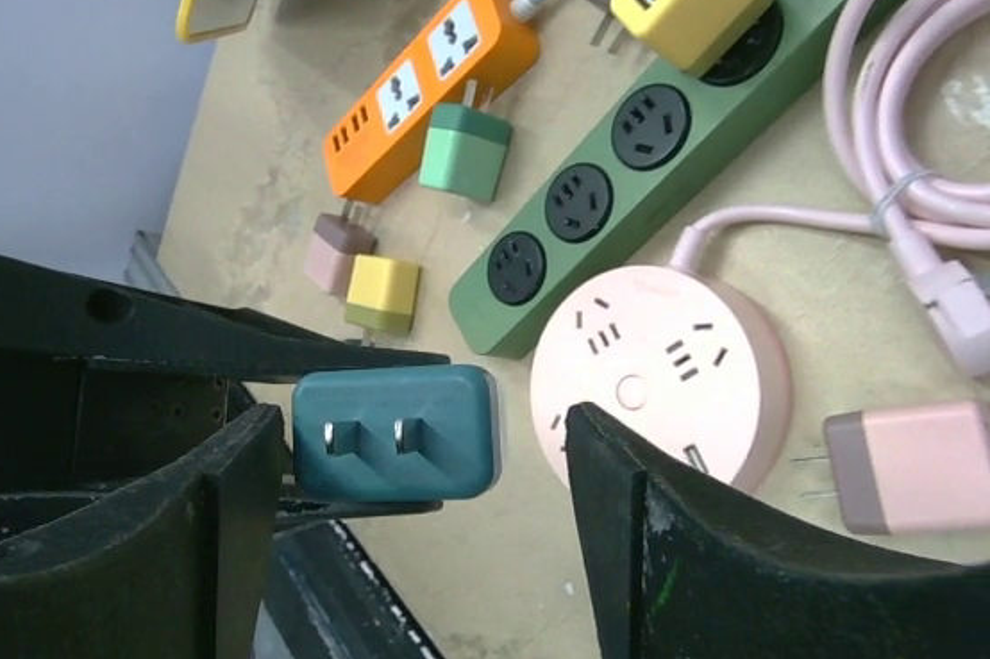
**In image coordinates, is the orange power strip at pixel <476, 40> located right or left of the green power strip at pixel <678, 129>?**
left

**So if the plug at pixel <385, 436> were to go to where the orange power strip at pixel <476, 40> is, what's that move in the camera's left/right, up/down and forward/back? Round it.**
3cm to the right, 18cm up, 24cm forward

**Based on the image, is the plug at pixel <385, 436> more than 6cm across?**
no

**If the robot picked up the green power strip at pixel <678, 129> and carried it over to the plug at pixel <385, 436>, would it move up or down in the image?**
down

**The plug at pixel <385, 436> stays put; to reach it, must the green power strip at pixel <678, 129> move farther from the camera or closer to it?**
closer

